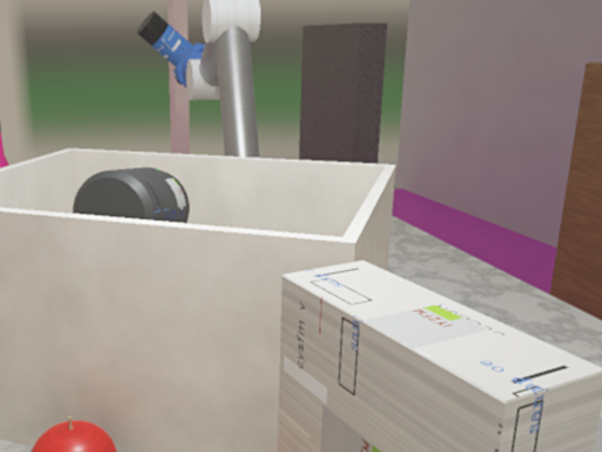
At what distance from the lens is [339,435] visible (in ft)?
1.254

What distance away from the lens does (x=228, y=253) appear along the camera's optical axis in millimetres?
491

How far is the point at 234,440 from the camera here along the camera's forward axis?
531mm

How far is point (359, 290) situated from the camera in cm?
39.4

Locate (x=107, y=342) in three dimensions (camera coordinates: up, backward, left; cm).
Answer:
(-9.5, -53.4, 15.6)

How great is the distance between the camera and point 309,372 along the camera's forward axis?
0.401 metres

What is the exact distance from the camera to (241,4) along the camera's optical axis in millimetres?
1067

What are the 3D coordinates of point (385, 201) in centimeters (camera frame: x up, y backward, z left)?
(2.3, -67.0, -7.9)

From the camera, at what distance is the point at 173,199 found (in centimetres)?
62.3

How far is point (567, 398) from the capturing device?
0.988ft

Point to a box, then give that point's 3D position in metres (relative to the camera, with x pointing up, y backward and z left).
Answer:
(424, 431), at (-0.095, -0.322, -0.056)
